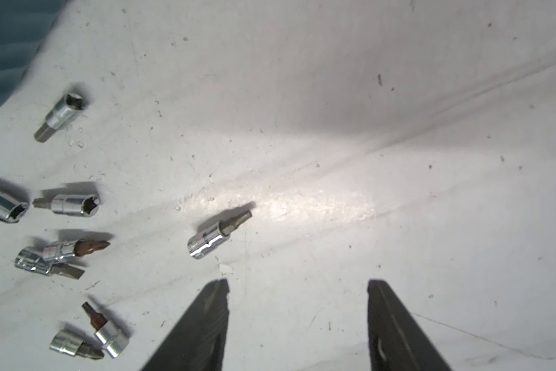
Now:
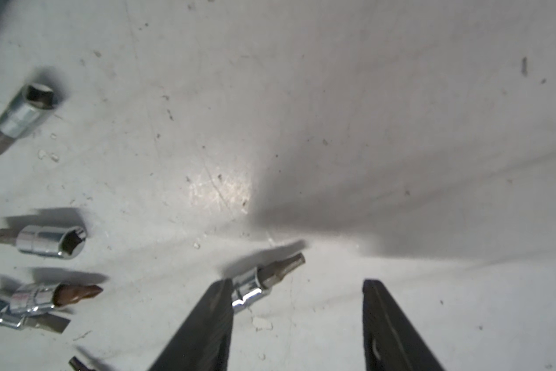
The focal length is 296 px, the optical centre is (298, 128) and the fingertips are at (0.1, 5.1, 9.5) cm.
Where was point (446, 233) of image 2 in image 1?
[346, 193]
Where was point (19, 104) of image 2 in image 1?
[61, 106]
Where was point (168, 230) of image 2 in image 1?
[157, 197]
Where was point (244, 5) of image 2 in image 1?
[206, 43]
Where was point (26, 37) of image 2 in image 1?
[67, 63]
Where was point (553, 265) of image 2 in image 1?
[419, 216]
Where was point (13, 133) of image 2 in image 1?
[55, 126]
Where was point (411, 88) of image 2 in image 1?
[312, 95]
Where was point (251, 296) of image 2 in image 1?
[215, 241]
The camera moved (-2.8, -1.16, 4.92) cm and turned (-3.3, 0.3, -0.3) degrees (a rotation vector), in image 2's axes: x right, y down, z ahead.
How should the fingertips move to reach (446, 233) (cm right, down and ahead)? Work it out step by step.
In image 1: (346, 193)
Lens distortion: small
Without the rotation = (346, 193) rotated by (3.3, -0.3, 0.3) degrees = (344, 176)
Parallax in x = 344 - 446 = -102 px
Pixels from centre = 344 - 298 = 46 px
Depth = (focal length * move right - pixels from centre * move ahead) / parallax = (296 * (-2.8) - 46 * 4.92) / (-102) = (-828.8 - 226.32) / (-102) = -1055.12 / (-102) = 10.3 cm
Right of the camera ~ 5.2 cm
Down from the camera ~ 3.5 cm
From the fingertips = (right, down, depth) - fingertips = (5.2, 3.5, 10.3) - (0.1, 5.1, 9.5) = (5.1, -1.6, 0.8) cm
Between the fingers? no
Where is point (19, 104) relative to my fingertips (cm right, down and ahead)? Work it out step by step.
In image 1: (61, 106)
Lens distortion: small
Without the rotation = (61, 106) rotated by (3.3, -0.3, 0.3) degrees = (57, 87)
Parallax in x = 57 - 19 = 38 px
Pixels from centre = 57 - 298 = -241 px
Depth = (focal length * move right - pixels from centre * move ahead) / parallax = (296 * (-2.8) - (-241) * 4.92) / 38 = (-828.8 - (-1185.72)) / 38 = 356.92 / 38 = 9.4 cm
Right of the camera = (x - centre x) * depth / focal length = (19 - 298) * 9.4 / 296 = -8.9 cm
Down from the camera = (y - centre y) * depth / focal length = (104 - 128) * 9.4 / 296 = -0.8 cm
From the fingertips = (right, down, depth) - fingertips = (-8.9, -0.8, 9.4) - (0.1, 5.1, 9.5) = (-9.0, -5.9, -0.1) cm
Between the fingers? no
